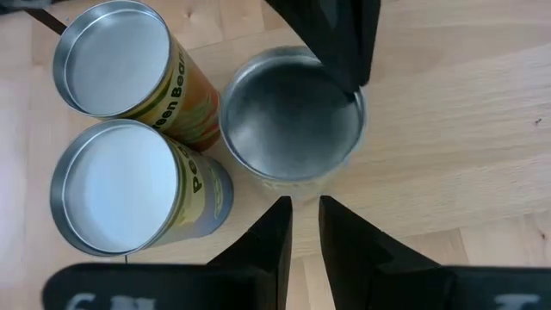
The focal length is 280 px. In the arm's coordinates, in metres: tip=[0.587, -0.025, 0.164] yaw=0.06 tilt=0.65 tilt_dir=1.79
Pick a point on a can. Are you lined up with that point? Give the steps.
Can: at (129, 76)
Where the gripper would land, going straight down: (309, 223)
Gap right in the picture ≈ -0.091 m
Gap up in the picture ≈ 0.072 m
Picture right, in the arm's axes = (cos(yaw), sin(yaw)) = (cos(0.06), sin(0.06)) = (0.998, 0.060)
Picture up, in the arm's axes = (-sin(yaw), cos(yaw)) = (-0.060, 0.998)
Move = gap right × picture right + gap up × picture up = -0.091 × (0.998, 0.060) + 0.072 × (-0.060, 0.998) = (-0.095, 0.066) m
Goal = tip + move = (0.587, -0.025) + (-0.095, 0.066) = (0.492, 0.041) m
Distance to move = √((-0.095)² + 0.066²) = 0.116 m
Lined up (within 0.02 m)? 0.116 ≥ 0.02, so no
